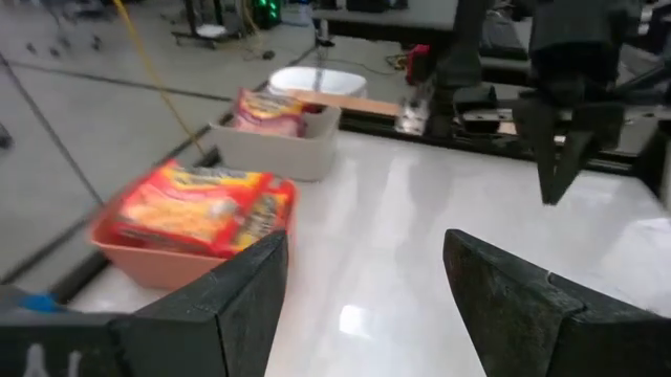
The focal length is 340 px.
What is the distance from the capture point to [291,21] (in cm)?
510.1

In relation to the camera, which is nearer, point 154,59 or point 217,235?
point 217,235

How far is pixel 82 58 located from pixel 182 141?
238.7 cm

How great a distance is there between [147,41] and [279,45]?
1615 mm

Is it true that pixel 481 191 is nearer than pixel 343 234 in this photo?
No

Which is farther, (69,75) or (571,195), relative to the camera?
(69,75)

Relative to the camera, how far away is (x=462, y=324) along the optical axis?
14.24 inches

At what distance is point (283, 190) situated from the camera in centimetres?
41.8

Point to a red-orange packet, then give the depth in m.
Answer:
(199, 209), 0.337 m

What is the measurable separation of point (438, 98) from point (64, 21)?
19.542 ft

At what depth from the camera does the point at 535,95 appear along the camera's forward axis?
27.4 centimetres

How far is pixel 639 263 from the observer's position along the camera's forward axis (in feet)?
1.427

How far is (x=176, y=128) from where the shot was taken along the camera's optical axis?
246.1 centimetres

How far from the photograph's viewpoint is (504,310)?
7.5cm

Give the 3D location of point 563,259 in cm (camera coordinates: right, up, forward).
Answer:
(29.3, -8.7, 43.8)

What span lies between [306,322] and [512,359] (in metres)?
0.312

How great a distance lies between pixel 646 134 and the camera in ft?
1.921

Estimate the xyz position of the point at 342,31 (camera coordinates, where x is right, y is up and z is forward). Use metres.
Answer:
(0.013, 0.472, 0.998)
